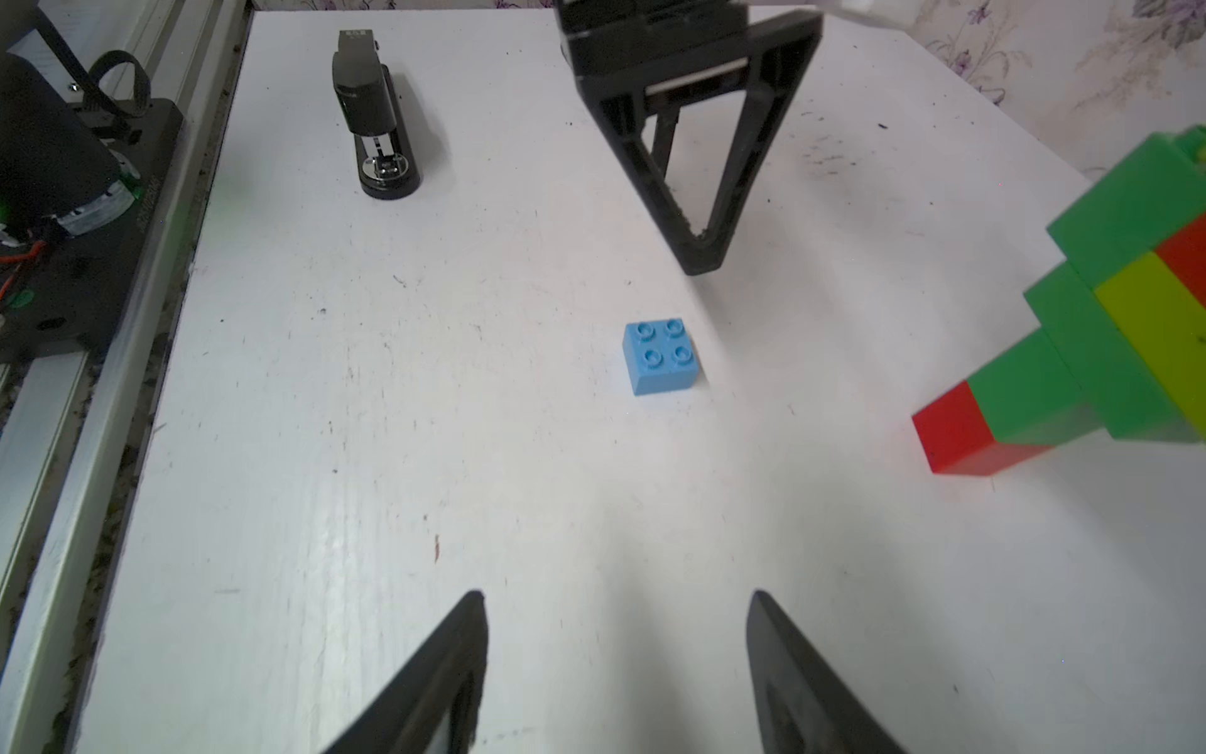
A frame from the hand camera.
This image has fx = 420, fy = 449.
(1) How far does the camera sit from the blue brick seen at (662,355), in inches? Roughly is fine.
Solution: 9 inches.
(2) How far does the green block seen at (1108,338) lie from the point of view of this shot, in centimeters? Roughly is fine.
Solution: 15 centimeters.
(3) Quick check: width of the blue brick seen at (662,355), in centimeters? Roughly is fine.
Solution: 4 centimeters.
